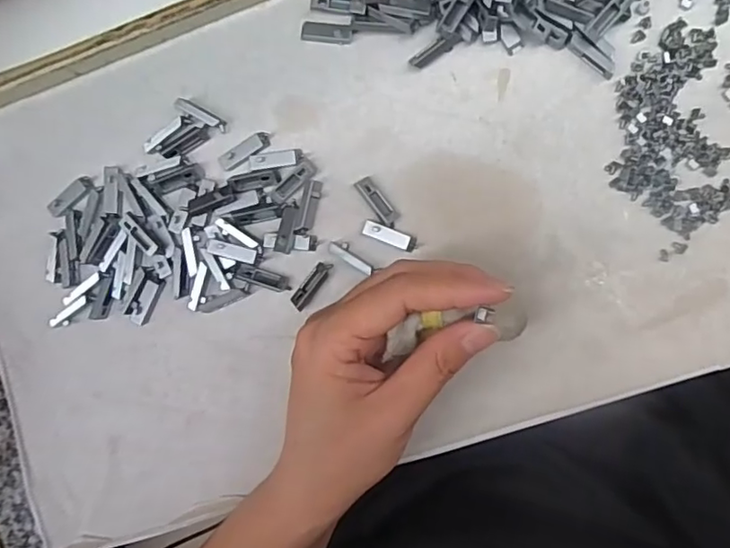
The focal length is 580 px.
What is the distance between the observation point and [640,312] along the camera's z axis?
0.251 m

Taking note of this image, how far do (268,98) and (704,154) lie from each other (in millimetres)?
202

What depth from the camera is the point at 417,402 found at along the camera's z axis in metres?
0.219

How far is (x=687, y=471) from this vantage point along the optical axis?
32.9cm

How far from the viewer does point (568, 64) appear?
0.252 metres

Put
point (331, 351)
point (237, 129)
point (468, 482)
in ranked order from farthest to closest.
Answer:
point (468, 482) → point (237, 129) → point (331, 351)

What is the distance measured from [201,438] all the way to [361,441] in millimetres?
111

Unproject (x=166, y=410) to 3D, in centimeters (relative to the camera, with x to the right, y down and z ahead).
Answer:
(-9.8, 6.8, 29.8)

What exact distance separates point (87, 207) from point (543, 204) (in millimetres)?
222

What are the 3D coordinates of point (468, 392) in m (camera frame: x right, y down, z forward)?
(0.049, 0.055, 0.267)

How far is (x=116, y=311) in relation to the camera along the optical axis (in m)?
0.298

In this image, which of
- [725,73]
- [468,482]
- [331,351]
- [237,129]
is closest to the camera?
[331,351]

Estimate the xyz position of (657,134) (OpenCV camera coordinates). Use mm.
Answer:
(129, -61, 244)

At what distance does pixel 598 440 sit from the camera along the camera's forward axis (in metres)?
0.345

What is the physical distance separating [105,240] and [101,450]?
0.108 metres

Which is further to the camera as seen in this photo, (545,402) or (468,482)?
(468,482)

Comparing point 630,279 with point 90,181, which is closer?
point 630,279

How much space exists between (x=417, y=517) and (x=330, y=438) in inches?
6.29

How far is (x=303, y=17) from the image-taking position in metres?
0.273

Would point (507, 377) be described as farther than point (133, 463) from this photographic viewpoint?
No

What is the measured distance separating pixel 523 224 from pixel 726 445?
0.222 meters

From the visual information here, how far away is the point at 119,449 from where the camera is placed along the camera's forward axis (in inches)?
12.01

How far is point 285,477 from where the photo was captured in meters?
0.239
